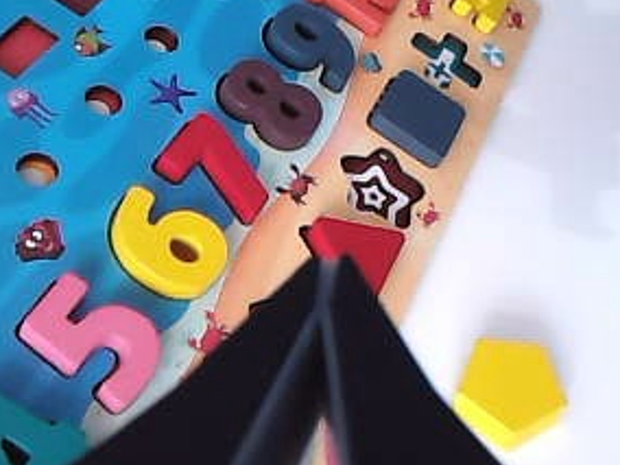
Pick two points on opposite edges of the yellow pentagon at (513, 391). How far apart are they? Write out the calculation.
Physical span ≈ 3.3 cm
Endpoints: (466, 373), (561, 410)
Span in the image = √((561 - 466)² + (410 - 373)²) = 102 px
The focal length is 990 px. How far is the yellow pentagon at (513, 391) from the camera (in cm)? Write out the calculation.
Distance = focal length × physical span / span in the image = 990 × 3.3 / 102 = 32.0 cm
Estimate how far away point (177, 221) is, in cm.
32.6
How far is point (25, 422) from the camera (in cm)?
27.0
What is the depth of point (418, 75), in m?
0.424
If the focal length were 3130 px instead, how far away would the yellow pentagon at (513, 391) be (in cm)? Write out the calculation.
Distance = focal length × physical span / span in the image = 3130 × 3.3 / 102 = 101.3 cm
